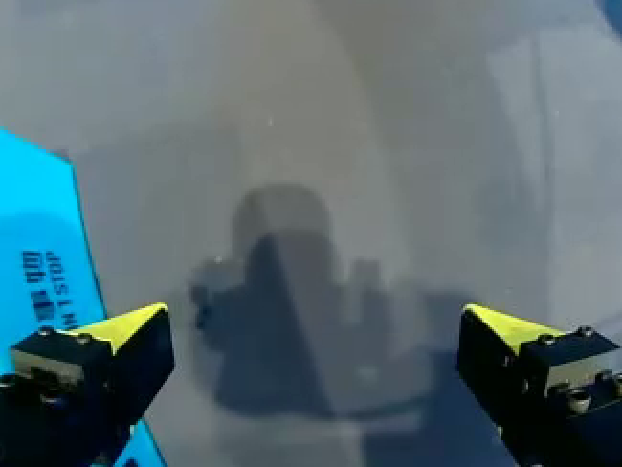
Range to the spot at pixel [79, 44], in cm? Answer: It's roughly 29.5 centimetres from the lens.
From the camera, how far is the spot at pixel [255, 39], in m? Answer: Looks like 0.303 metres.
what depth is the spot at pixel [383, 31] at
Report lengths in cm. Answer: Maybe 30.9 centimetres.
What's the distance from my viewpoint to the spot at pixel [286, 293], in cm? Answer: Close to 29.4 centimetres.
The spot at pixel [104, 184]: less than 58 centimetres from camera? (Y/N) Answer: Y.
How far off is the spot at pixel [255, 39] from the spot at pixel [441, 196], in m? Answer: It's about 0.197 metres.
